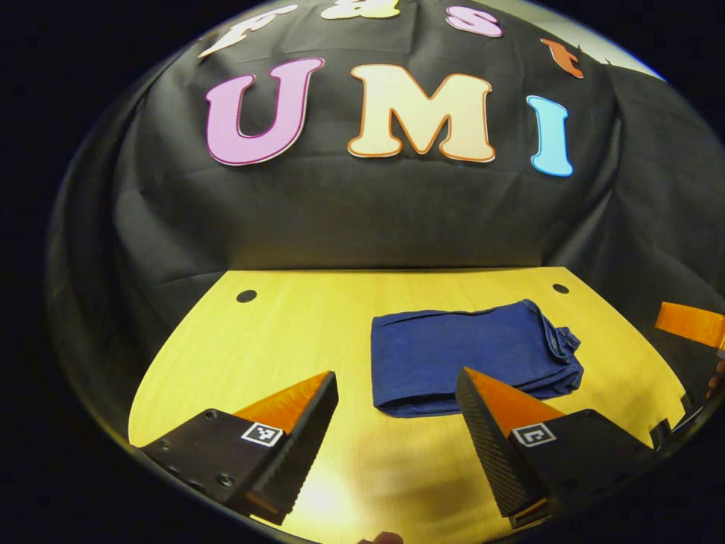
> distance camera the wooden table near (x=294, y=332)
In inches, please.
17.4 in
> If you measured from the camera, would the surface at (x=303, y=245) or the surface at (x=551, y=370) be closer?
The surface at (x=551, y=370)
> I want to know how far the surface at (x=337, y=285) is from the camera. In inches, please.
23.1 in
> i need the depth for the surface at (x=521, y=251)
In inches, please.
22.7 in
